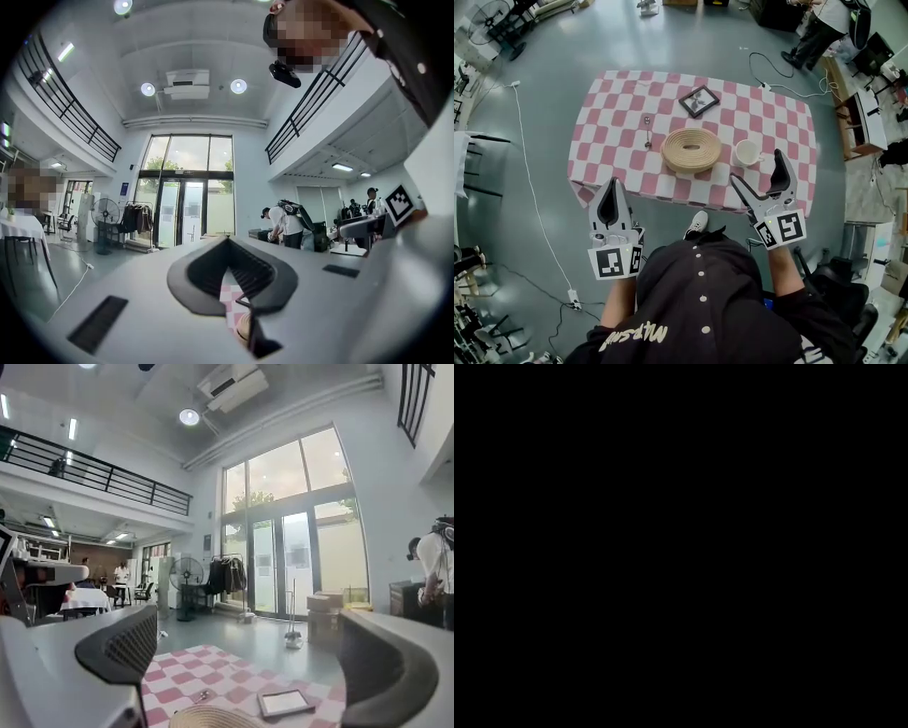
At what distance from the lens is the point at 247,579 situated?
4.021 m

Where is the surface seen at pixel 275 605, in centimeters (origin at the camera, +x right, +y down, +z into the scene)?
(108.3, 136.6, 345.9)

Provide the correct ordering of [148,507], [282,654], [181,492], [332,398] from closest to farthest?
[282,654] → [332,398] → [148,507] → [181,492]

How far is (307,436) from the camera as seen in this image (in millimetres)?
3204

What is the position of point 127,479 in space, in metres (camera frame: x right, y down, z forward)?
(-2.703, -1.713, 3.805)

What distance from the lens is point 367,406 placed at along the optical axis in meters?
1.941

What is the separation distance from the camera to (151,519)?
163.58 inches

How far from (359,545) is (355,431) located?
2.362m

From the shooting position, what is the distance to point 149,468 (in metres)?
4.467

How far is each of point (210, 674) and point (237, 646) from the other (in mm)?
1942

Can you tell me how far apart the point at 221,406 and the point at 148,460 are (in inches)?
107.33

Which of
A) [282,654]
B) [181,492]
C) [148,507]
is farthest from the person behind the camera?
[181,492]

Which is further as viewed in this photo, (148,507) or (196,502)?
(196,502)

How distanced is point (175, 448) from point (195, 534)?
315.0 cm

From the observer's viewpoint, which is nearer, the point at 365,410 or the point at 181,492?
the point at 365,410

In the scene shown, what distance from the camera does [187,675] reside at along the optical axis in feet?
1.785

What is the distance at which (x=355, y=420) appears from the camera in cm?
217.9

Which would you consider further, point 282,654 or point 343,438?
point 343,438

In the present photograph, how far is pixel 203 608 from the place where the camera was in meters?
4.380

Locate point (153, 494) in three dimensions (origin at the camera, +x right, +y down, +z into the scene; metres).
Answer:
(-2.191, -1.497, 4.431)

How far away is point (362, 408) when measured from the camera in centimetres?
204.0

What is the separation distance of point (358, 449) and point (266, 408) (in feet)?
9.218

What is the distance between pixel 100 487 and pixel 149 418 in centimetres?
286.5
